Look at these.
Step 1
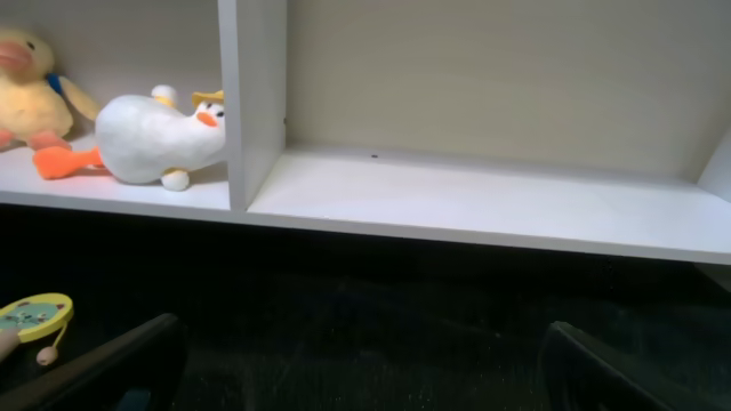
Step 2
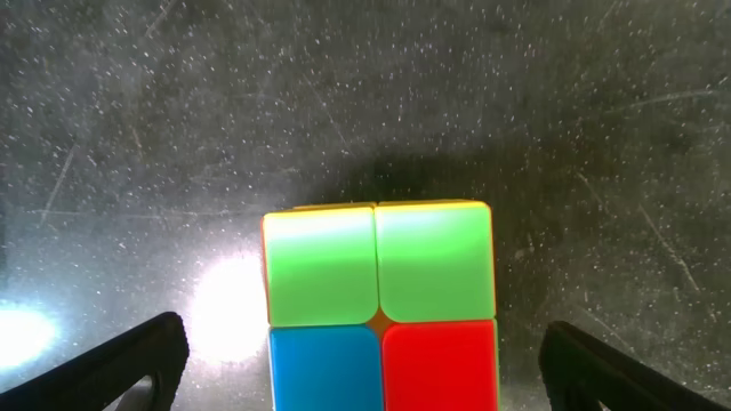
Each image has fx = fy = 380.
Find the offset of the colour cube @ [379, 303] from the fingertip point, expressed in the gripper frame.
right 3 millimeters, then up 17 millimeters, then back 11 millimeters
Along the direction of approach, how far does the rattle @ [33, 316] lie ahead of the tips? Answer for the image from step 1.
132 millimeters
